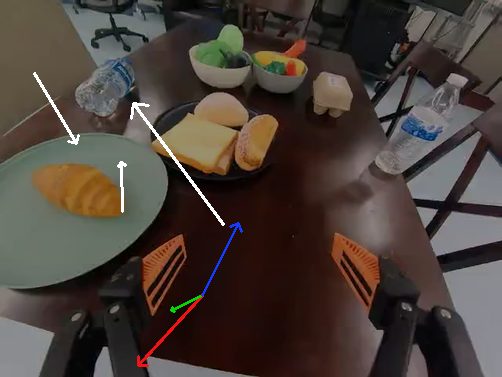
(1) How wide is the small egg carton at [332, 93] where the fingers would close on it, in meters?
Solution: 0.110 meters
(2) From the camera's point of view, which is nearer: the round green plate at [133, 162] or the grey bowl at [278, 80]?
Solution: The round green plate
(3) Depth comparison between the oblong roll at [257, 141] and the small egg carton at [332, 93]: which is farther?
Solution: The small egg carton
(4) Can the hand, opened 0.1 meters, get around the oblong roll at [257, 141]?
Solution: Yep
